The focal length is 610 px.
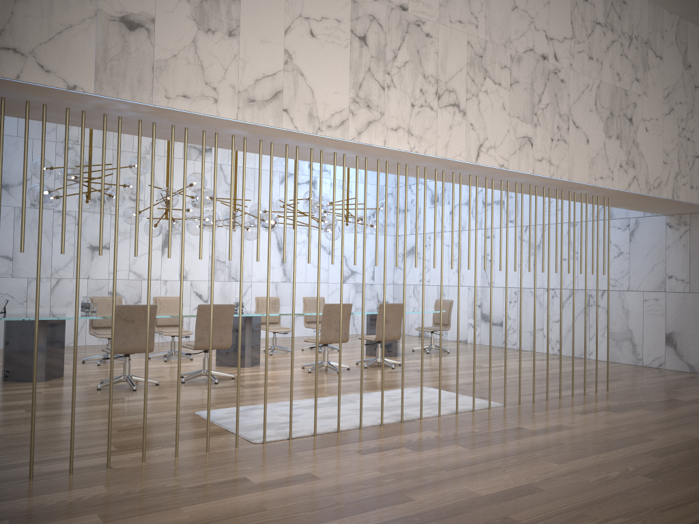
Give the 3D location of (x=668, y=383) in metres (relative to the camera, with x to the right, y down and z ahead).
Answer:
(4.39, 1.68, 8.33)

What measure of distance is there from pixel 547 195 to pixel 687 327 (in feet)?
12.1

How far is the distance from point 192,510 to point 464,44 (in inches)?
185

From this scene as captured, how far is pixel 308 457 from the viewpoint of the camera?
453 cm

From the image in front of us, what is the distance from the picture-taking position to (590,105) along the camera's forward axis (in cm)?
701

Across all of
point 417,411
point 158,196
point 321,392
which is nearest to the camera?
point 417,411

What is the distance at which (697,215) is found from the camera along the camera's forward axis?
947 centimetres

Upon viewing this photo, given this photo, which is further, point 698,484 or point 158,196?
point 158,196

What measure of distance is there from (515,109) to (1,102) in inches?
183

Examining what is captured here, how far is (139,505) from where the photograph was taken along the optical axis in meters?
3.52

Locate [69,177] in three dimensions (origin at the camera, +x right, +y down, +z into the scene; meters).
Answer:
(-3.40, -1.03, 7.35)

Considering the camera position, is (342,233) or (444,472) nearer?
(444,472)

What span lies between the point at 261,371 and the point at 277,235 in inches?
216

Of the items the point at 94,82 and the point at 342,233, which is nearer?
the point at 94,82

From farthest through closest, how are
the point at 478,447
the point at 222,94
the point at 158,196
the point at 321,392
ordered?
the point at 158,196 > the point at 321,392 > the point at 478,447 > the point at 222,94

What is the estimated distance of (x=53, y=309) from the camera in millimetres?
8479

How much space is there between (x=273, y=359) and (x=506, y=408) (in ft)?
14.8

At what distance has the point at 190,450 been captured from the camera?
4642 millimetres

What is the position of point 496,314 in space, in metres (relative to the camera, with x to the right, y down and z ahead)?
(3.09, 1.11, 12.73)

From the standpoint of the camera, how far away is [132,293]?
11.8 m

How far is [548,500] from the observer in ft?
12.3

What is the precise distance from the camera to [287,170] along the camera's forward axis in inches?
198

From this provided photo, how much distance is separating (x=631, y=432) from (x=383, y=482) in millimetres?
2768
